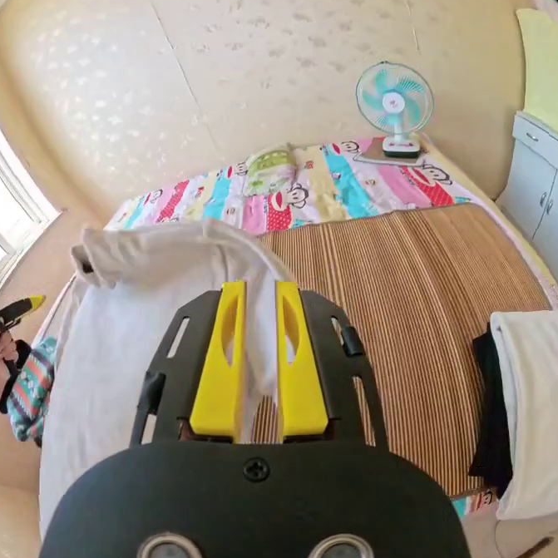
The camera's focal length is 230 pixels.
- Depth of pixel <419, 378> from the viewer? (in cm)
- 44.8 cm.
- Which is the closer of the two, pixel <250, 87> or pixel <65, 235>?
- Pixel <250, 87>.
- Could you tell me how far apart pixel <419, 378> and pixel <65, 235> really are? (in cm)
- 253.7 cm.
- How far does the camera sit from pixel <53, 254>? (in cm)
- 140.6 cm.
